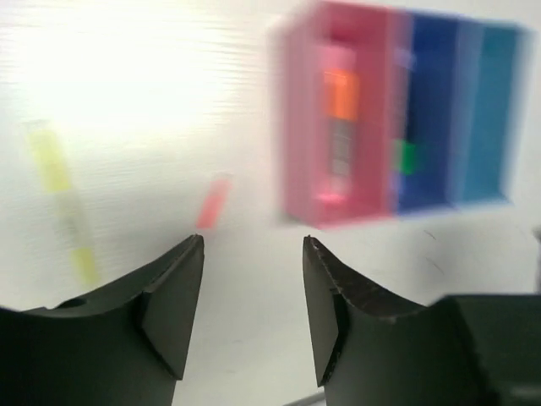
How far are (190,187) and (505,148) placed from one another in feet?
1.044

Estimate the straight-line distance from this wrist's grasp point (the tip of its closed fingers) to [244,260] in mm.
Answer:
177

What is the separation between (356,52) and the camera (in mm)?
313

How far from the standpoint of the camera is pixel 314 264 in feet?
0.365

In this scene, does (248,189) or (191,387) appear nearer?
(248,189)

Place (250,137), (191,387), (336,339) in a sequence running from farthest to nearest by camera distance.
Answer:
1. (191,387)
2. (250,137)
3. (336,339)

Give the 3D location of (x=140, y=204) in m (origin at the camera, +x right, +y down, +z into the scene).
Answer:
(-0.104, -0.002, 0.279)

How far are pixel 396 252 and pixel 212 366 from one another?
0.241 metres

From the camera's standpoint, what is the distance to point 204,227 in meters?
0.301

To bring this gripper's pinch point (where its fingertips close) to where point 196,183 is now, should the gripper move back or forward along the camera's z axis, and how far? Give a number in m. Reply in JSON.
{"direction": "forward", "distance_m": 0.142}

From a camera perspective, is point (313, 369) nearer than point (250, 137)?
No

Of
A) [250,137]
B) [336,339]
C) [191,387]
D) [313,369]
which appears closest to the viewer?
[336,339]

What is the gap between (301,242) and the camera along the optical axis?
1.116ft

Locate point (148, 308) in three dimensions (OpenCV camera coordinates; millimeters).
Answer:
(-28, 25, 80)

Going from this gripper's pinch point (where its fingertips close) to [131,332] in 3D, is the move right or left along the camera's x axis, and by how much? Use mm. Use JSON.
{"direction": "left", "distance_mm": 23}

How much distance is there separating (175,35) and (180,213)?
14.5cm

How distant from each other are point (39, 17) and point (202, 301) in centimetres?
25.8

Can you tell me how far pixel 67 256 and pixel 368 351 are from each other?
0.277 metres

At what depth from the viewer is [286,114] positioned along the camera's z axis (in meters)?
0.306

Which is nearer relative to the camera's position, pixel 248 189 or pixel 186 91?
pixel 186 91

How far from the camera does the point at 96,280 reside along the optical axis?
278 millimetres

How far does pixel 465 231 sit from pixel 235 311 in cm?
30.9

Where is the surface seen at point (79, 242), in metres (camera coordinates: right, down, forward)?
(-0.150, 0.029, 0.268)

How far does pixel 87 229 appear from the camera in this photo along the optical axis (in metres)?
0.268

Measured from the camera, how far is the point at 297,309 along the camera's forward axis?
0.356 metres

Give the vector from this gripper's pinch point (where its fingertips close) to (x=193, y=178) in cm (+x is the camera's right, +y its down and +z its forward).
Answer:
(-5.6, -4.1, 14.0)

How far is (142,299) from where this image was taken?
7.9cm
